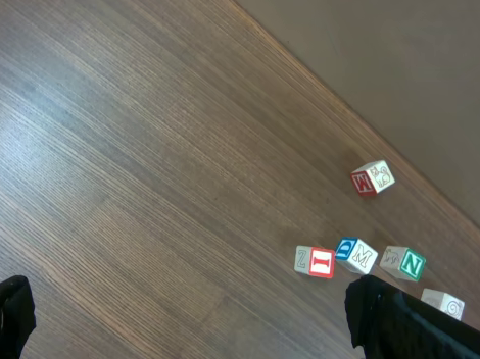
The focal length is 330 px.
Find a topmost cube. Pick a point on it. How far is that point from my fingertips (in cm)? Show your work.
Where the fingertips would meet: at (193, 293), depth ≈ 9.5 cm
Topmost cube: at (373, 178), depth ≈ 38.6 cm
Forward = object depth - fingertip depth = 38.6 - 9.5 = 29.1 cm
Right of the fingertips ≈ 20.7 cm
Down from the fingertips ≈ -3.0 cm
Distance = √(forward² + right² + down²) = √(29.1² + 20.7² + (-3.0)²) = 35.8 cm
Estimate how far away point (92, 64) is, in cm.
36.4
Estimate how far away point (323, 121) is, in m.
0.416
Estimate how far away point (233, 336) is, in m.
0.355
